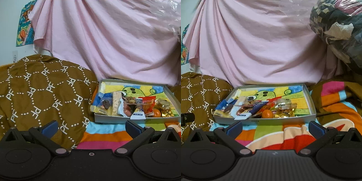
range the striped blanket @ (288, 133) to point (340, 97):
7.9 inches
the snack tray @ (300, 102) distance from lens:
15.6 inches
the striped blanket @ (288, 133) range from camera:
10.2 inches
farthest of point (193, 46) and point (281, 113):
Point (193, 46)
